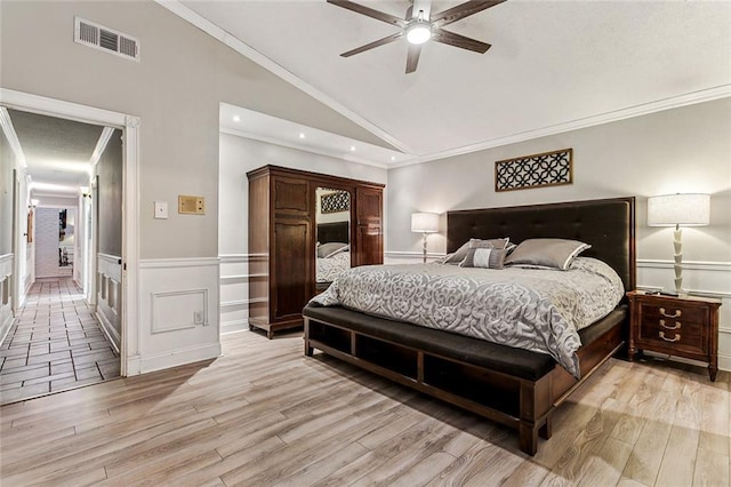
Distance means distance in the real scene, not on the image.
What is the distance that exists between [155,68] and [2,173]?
2.28m

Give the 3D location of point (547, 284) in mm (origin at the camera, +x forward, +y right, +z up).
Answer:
(2238, 1175, -261)

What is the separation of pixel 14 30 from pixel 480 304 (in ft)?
11.7

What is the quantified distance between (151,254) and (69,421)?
126 cm

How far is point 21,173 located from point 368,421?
6856 mm

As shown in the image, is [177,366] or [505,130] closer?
[177,366]

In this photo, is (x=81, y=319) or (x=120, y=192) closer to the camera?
(x=120, y=192)

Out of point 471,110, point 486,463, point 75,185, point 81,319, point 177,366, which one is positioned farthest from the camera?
point 75,185

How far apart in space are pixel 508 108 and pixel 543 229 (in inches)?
54.5

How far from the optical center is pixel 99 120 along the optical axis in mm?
2656

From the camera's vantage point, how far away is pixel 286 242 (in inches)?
156

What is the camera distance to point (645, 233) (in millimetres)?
3350

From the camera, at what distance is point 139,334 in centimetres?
282

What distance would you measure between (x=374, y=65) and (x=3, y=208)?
4.20 metres

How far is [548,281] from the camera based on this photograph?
7.60ft

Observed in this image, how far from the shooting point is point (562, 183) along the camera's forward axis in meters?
3.90

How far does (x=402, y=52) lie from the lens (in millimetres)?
3182

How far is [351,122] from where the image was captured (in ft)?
14.3

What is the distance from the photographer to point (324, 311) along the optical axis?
3066mm

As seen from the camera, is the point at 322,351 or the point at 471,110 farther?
the point at 471,110

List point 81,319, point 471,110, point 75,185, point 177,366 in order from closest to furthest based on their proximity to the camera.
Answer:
point 177,366 < point 471,110 < point 81,319 < point 75,185

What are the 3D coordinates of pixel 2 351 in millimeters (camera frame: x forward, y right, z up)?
(3281, -3428, -1020)

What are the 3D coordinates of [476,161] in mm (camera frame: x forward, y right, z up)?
(4648, 1492, 1094)
